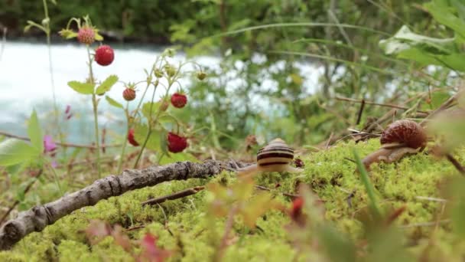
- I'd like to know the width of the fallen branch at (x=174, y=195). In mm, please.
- Approximately 3mm.
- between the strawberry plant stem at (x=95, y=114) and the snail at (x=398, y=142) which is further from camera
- I'd go with the strawberry plant stem.
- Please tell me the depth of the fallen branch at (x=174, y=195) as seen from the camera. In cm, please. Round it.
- 35cm or so.
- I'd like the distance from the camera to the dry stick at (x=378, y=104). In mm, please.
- 485mm or so.
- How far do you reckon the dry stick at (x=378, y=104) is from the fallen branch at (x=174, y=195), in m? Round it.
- Close to 0.19m.
